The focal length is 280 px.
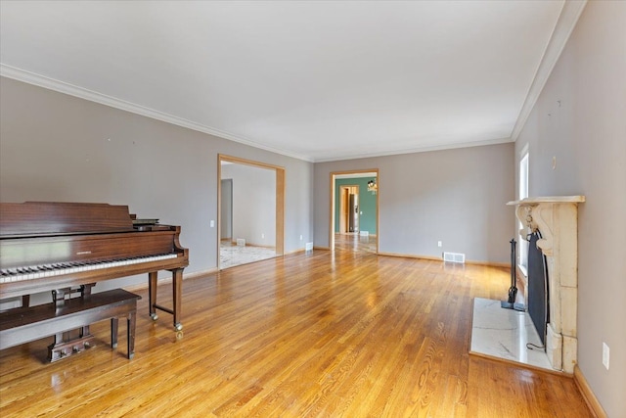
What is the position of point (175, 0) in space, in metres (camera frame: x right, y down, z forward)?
(-0.93, -1.42, 1.88)

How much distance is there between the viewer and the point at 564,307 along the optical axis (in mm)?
2021

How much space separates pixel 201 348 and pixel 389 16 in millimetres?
3024

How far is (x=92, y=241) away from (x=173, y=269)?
0.68 meters

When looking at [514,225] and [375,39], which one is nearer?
[375,39]

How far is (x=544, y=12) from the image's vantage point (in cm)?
199

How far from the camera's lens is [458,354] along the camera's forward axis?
90.2 inches

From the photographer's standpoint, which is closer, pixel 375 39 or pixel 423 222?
pixel 375 39

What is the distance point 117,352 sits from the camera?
90.0 inches

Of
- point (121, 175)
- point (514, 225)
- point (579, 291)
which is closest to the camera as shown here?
point (579, 291)

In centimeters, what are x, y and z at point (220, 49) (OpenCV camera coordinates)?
(-82, -142, 246)

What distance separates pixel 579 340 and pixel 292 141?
5130mm

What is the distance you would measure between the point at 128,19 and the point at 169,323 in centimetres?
273

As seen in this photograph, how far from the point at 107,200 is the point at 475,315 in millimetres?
4736

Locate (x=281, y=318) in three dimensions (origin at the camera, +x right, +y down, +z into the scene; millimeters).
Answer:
(-345, 1191, 3012)

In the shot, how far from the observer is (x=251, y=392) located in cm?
182

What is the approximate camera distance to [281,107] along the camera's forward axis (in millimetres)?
3865

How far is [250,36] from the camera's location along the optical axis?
2.27 m

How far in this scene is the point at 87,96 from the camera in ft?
11.3

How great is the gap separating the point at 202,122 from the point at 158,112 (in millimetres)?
682

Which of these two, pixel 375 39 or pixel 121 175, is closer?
pixel 375 39

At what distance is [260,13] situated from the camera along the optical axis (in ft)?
6.56

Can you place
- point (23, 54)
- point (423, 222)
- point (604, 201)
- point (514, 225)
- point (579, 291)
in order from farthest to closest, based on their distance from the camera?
point (423, 222)
point (514, 225)
point (23, 54)
point (579, 291)
point (604, 201)
